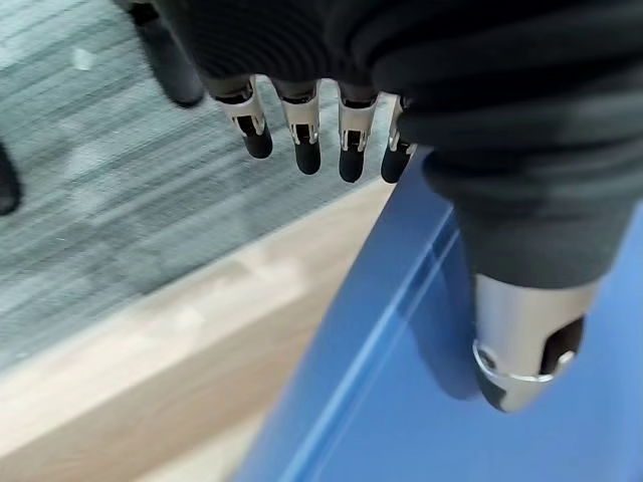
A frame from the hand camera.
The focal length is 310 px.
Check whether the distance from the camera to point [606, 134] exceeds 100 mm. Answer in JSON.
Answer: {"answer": false}
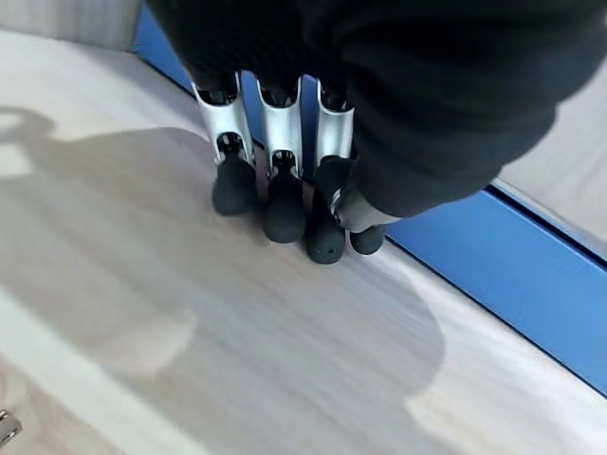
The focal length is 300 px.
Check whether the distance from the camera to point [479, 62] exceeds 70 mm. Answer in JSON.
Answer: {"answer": false}
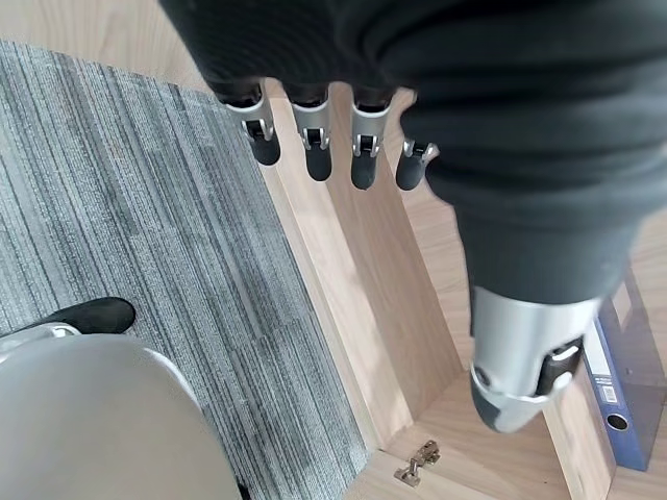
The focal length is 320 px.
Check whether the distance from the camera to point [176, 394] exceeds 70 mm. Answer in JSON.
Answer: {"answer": true}
